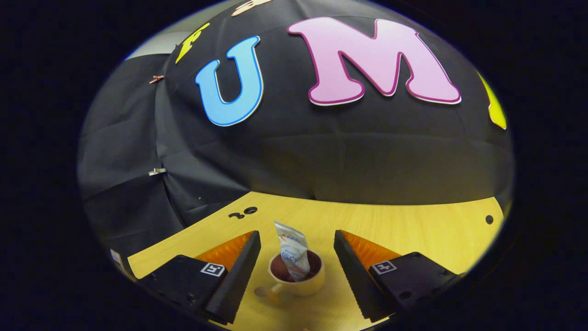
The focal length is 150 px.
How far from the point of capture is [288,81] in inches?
11.31

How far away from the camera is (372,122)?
0.271 m

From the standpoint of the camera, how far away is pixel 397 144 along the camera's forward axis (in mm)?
270

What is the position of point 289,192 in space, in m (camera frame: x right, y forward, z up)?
(-0.020, 0.513, -0.090)

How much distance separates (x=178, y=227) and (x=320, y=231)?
0.857 meters

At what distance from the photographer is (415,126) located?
226 millimetres

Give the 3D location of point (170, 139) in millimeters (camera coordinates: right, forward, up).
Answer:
(-614, 527, 167)

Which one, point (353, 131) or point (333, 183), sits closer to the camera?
point (353, 131)

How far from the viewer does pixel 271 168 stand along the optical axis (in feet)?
1.552

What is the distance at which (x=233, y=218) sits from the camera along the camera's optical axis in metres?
0.453

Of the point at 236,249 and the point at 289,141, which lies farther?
the point at 289,141

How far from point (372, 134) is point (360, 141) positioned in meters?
0.036

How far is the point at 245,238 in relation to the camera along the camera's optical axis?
0.413 feet

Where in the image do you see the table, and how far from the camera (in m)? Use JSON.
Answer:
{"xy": [413, 230], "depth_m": 0.243}

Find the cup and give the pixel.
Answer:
[296,276]

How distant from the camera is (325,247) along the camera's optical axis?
278mm

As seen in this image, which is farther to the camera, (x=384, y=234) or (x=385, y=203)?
(x=385, y=203)

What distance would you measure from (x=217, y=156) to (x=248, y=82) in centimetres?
35.4

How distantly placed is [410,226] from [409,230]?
0.56 inches
